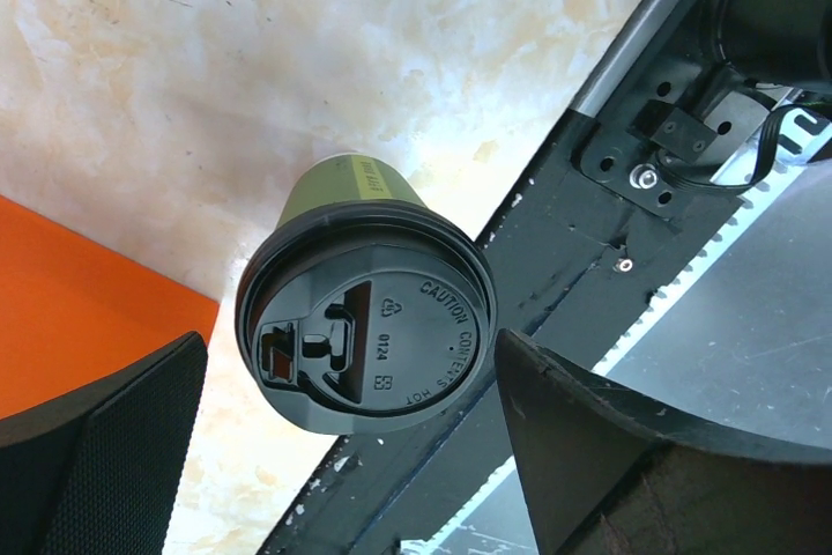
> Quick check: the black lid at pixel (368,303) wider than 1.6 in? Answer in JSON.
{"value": true}
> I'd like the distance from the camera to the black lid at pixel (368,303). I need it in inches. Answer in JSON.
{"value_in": 5.6}
